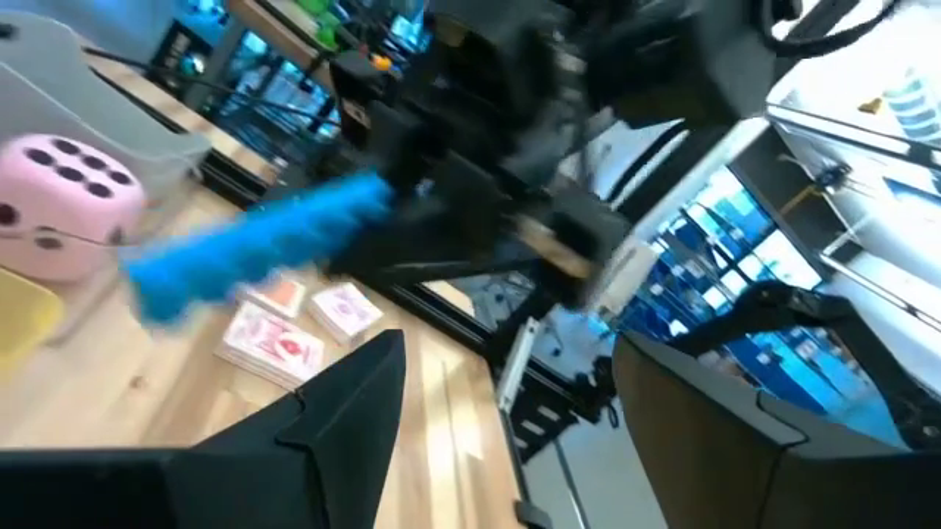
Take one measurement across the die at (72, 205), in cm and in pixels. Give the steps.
Real span ~ 10.7 cm
Endpoints: (72, 140), (72, 281)
Span in pixels = 281 - 140 = 141 px
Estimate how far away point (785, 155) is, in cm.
466.8
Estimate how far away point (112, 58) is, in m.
0.671
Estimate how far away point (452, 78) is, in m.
0.225
